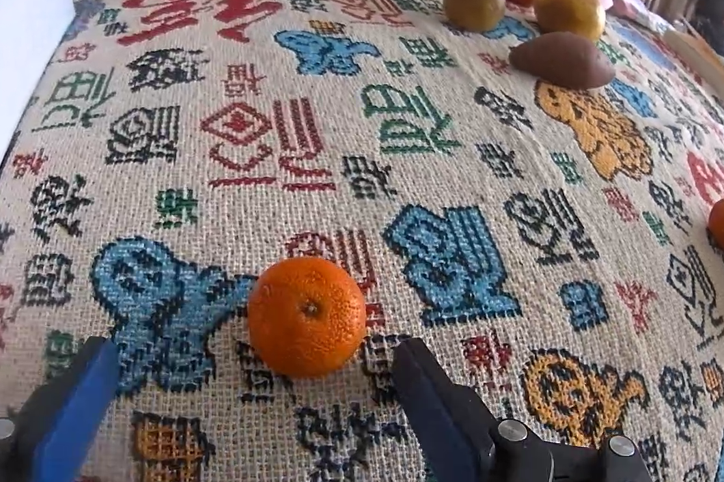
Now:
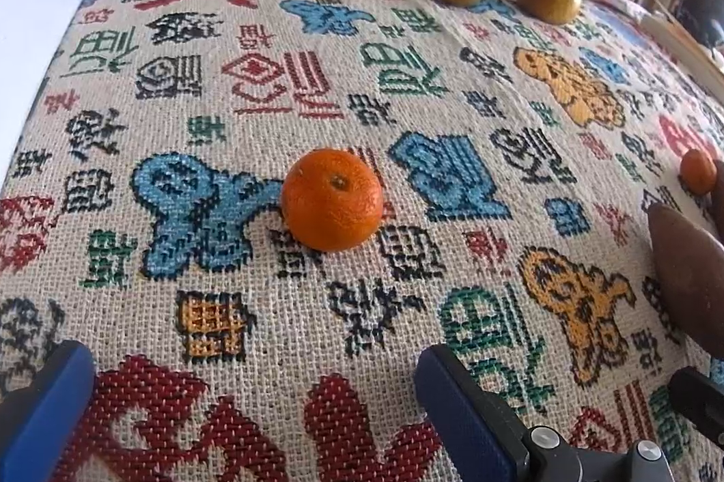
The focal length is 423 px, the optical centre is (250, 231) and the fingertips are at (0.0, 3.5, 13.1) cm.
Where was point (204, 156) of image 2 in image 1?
[171, 242]
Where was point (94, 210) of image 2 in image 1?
[53, 306]
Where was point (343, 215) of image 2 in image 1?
[313, 348]
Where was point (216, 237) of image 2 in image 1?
[177, 350]
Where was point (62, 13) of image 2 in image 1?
[41, 52]
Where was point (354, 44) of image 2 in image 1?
[354, 87]
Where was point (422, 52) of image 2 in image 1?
[432, 94]
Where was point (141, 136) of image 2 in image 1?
[105, 214]
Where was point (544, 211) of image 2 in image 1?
[559, 301]
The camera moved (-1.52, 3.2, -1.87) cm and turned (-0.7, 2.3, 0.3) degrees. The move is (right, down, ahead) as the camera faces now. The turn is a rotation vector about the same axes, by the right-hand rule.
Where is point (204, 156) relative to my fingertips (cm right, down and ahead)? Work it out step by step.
Same point in image 1: (171, 242)
Lens distortion: small
Corrected for the turn = (171, 242) rotated by (0.7, -2.3, -0.3) degrees = (153, 237)
Shift in y = 237 - 156 = 81 px
Pixels from centre = 237 - 231 = 6 px
Depth = (focal length * move down - pixels from centre * move ahead) / shift = (423 * 3.2 - 6 * (-1.87)) / 81 = (1353.6 - (-11.22)) / 81 = 1364.82 / 81 = 16.8 cm
Right of the camera = (x - centre x) * depth / focal length = (204 - 250) * 16.8 / 423 = -1.8 cm
Down from the camera = (y - centre y) * depth / focal length = (156 - 231) * 16.8 / 423 = -3.0 cm
From the fingertips = (right, down, depth) - fingertips = (-1.8, -3.0, 16.8) - (0.0, 3.5, 13.1) = (-1.8, -6.5, 3.7) cm
Between the fingers? no
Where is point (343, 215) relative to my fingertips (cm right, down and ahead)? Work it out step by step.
Same point in image 1: (313, 348)
Lens distortion: small
Corrected for the turn = (313, 348) rotated by (0.7, -2.3, -0.3) degrees = (296, 342)
Shift in y = 342 - 215 = 127 px
Pixels from centre = 342 - 231 = 111 px
Depth = (focal length * move down - pixels from centre * move ahead) / shift = (423 * 3.2 - 111 * (-1.87)) / 127 = (1353.6 - (-207.57)) / 127 = 1561.17 / 127 = 12.3 cm
Right of the camera = (x - centre x) * depth / focal length = (343 - 250) * 12.3 / 423 = 2.7 cm
Down from the camera = (y - centre y) * depth / focal length = (215 - 231) * 12.3 / 423 = -0.5 cm
From the fingertips = (right, down, depth) - fingertips = (2.7, -0.5, 12.3) - (0.0, 3.5, 13.1) = (2.7, -4.0, -0.8) cm
Between the fingers? no
